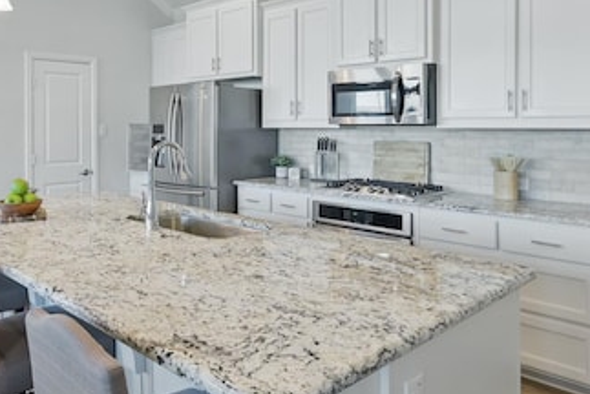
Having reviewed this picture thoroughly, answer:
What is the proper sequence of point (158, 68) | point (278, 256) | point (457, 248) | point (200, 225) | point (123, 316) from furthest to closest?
point (158, 68)
point (457, 248)
point (200, 225)
point (278, 256)
point (123, 316)

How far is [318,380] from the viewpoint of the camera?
981mm

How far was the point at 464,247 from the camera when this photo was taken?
129 inches

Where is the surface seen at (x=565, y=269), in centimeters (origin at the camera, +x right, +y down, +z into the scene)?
(129, 33, 295)

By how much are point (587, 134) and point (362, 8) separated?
1548 mm

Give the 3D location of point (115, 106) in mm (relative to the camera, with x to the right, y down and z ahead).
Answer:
(-1849, -926, 5233)

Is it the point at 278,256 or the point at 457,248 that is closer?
the point at 278,256

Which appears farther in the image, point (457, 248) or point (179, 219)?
point (457, 248)

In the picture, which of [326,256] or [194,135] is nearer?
[326,256]

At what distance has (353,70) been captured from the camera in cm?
387

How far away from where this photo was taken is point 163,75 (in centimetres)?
545

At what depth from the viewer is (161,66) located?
17.9ft

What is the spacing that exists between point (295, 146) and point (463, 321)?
11.4ft

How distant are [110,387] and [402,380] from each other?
620mm

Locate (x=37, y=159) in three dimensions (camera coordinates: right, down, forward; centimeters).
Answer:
(-237, -33, 463)

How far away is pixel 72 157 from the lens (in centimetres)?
490

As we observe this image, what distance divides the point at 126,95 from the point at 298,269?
167 inches

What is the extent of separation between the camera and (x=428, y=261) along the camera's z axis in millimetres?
1847

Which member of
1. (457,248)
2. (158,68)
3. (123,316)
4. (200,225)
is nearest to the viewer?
(123,316)

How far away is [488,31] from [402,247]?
6.23ft

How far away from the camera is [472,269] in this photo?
177 centimetres

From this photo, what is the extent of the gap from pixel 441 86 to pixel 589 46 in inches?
32.2

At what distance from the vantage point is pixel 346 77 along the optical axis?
391 cm
